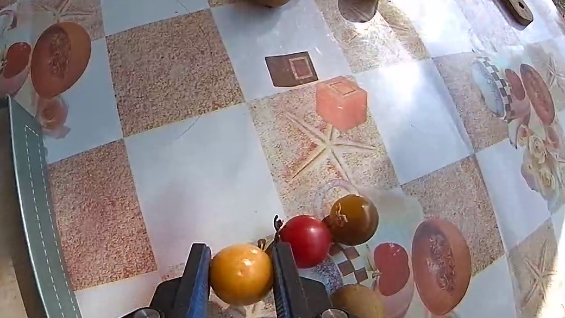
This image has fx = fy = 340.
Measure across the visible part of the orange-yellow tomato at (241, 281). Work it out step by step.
Physical size ≈ 2.2 cm
Edge pixels: (239, 243), (243, 306)
Apparent size = √((243 - 239)² + (306 - 243)²) = 63 px
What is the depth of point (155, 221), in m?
0.151
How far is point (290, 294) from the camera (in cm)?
8.5
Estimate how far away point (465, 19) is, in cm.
19.7
